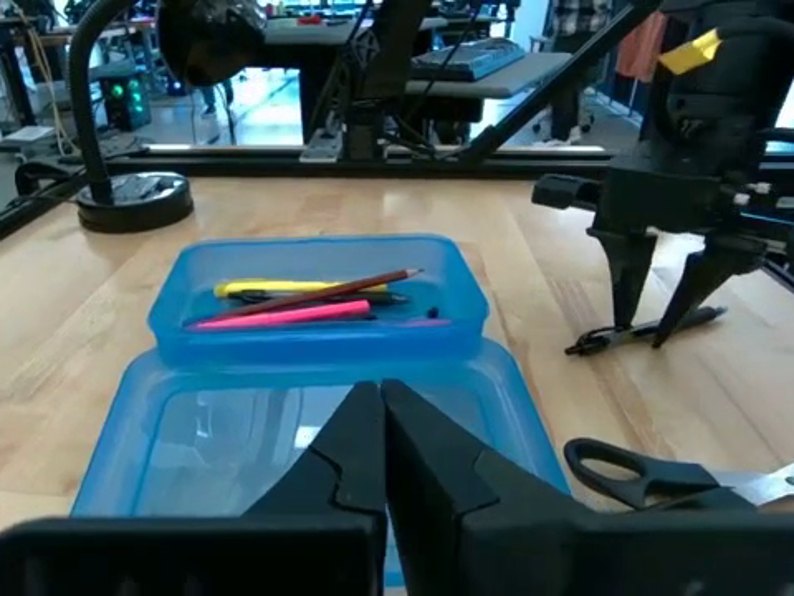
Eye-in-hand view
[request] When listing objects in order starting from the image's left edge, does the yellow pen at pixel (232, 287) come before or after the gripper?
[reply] before
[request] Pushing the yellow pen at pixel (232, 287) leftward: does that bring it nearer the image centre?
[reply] no
